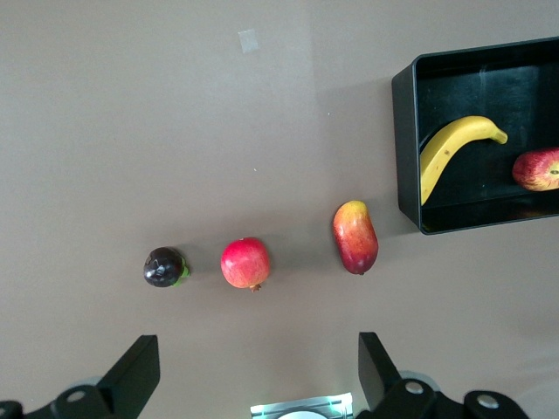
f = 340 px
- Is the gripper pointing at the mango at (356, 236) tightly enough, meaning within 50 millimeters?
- no
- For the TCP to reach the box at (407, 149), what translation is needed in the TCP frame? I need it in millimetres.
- right by 190 millimeters, up by 125 millimeters, forward by 335 millimeters
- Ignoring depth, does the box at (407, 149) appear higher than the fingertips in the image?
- yes
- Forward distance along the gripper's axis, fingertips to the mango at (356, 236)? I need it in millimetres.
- 360 millimeters
